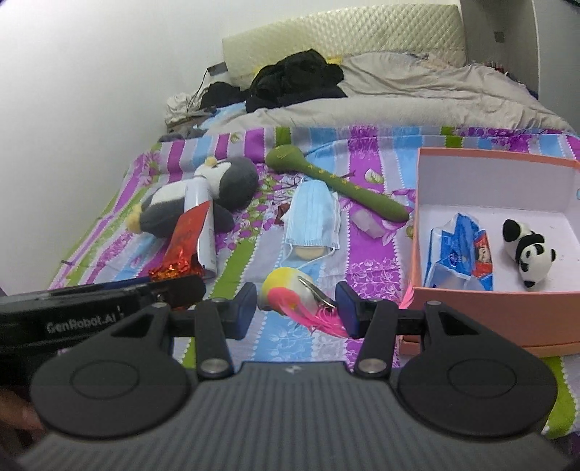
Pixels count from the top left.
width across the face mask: 10 centimetres
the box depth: 38 centimetres
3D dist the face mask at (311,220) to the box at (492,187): 34 centimetres
